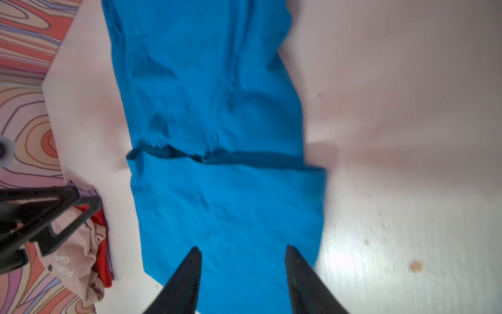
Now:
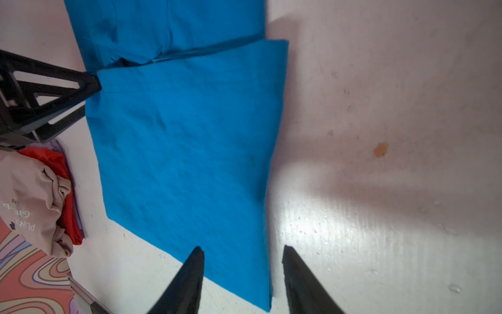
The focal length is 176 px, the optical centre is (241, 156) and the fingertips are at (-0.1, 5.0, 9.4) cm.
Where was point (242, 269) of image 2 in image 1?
out of view
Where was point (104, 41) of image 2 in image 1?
[157, 135]
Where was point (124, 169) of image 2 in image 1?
[165, 233]
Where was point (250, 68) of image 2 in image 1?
[294, 186]
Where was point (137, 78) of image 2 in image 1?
[185, 167]
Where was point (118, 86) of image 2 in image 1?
[167, 171]
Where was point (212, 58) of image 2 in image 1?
[258, 170]
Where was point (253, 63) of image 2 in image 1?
[297, 184]
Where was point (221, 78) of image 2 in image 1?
[267, 189]
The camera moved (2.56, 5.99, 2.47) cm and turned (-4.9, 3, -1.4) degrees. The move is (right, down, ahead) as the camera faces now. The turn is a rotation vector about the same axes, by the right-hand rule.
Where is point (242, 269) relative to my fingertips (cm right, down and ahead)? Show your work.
Match in image 1: out of view, so can't triangulate
Estimated depth ~ 15.5 cm
Right of the camera ~ 0.1 cm
Down from the camera ~ 9.4 cm
From the fingertips = (right, down, depth) - fingertips = (0.1, 9.4, 15.5) - (-0.1, 5.0, 9.4) = (0.2, 4.4, 6.1) cm
Is that point where the fingertips would close? no
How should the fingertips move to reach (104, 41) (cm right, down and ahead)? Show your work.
Match in image 1: (157, 135)
Lens distortion: small
Corrected for the turn = (157, 135) rotated by (4.9, -3, 1.4) degrees = (145, 116)
Parallax in y = 116 - 41 = 75 px
Pixels from centre = 116 - 156 = -40 px
Depth = (focal length * move down - pixels from centre * move ahead) / parallax = (176 * 5.99 - (-40) * 2.47) / 75 = (1054.24 - (-98.8)) / 75 = 1153.04 / 75 = 15.4 cm
Right of the camera ~ -12.0 cm
Down from the camera ~ -9.5 cm
From the fingertips = (right, down, depth) - fingertips = (-12.0, -9.5, 15.4) - (-0.1, 5.0, 9.4) = (-11.9, -14.5, 6.0) cm
Is that point where the fingertips would close? no
